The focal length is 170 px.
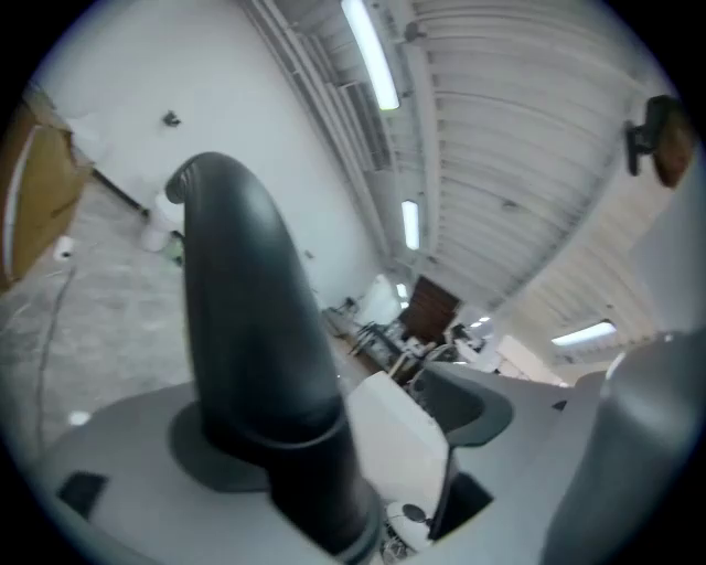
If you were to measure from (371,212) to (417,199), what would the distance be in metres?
1.195

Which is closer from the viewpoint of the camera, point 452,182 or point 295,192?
point 452,182

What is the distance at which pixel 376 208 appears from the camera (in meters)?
3.178

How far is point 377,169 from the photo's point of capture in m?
2.556

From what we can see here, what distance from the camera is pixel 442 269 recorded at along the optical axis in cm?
364.1

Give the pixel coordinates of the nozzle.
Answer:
(248,341)

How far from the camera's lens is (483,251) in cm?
229.4

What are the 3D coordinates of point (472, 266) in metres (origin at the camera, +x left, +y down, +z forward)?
(-2.366, -0.365, 2.820)

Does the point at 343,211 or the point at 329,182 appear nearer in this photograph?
the point at 329,182

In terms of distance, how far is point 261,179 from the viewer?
190.8 cm

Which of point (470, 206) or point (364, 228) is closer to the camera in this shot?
point (470, 206)

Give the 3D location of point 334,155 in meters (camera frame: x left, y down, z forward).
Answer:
(0.266, -2.168, 2.360)

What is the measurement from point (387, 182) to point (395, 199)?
1.227ft

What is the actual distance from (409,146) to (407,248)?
2.723 meters

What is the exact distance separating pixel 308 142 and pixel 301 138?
0.126m

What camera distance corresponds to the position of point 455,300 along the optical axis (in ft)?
12.811

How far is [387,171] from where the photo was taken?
2.451m

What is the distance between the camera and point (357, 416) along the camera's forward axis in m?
1.024
